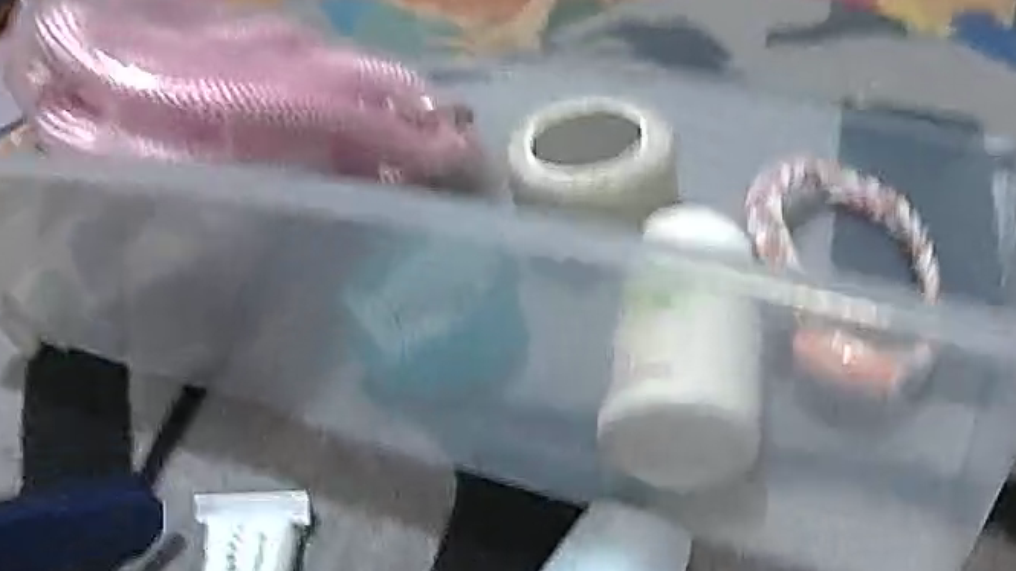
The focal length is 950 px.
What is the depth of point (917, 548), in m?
0.146
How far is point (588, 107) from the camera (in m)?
0.213
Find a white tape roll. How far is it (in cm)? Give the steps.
Pixel: (592, 156)
Endpoints: (511, 138), (676, 174)
Apparent size = √((676 - 511)² + (174 - 138)²) = 169 px
Physical size ≈ 3.9 cm
Distance = focal length × physical size / apparent size = 950 × 3.9 / 169 = 21.9 cm
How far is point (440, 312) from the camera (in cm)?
14.4
